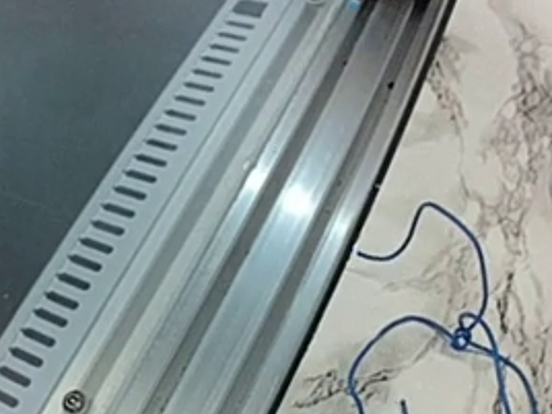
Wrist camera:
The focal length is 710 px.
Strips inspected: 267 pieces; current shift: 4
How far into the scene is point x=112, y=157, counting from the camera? 364 millimetres
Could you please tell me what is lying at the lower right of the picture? It is a thin blue wire or string, loosely tangled.
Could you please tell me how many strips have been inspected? 267 pieces
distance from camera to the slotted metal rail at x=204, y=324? 304 millimetres
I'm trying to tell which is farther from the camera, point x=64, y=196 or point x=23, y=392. Point x=64, y=196
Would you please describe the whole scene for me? A long, silvery metal piece with lengthwise grooves runs diagonally across the picture, with a row of oblong slots along one side and a dark, smooth surface beyond it. On the other side is a pale surface with a brown and grey marbled pattern, where a thin blue strand lies loosely looped and tangled.
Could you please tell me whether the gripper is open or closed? I can't tell, because no gripper is clearly visible in the photo.
